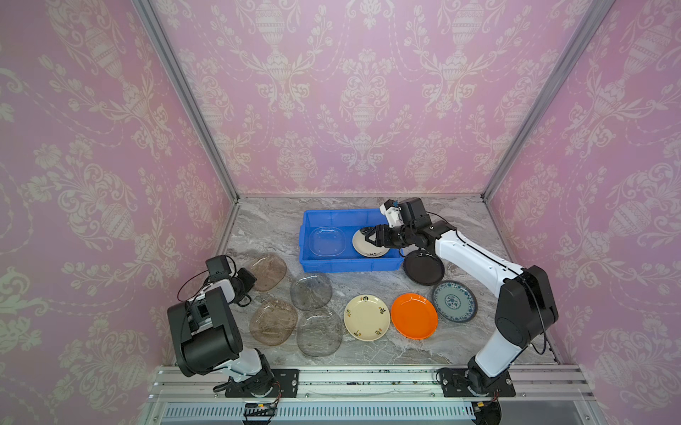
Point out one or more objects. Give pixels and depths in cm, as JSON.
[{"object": "blue floral patterned plate", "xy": [454, 301], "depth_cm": 90.7}, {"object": "aluminium front rail", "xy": [387, 393], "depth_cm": 74.0}, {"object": "cream plate with flowers", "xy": [366, 317], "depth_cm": 86.6}, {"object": "orange round plate", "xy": [414, 317], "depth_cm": 86.2}, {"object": "brown glass plate", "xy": [272, 322], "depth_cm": 87.0}]
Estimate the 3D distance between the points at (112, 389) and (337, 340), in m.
0.569
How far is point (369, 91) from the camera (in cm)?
89.9
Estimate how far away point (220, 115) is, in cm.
96.7
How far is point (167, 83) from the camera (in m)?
0.827
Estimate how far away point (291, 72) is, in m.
0.854
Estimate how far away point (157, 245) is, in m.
0.780
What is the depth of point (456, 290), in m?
0.932
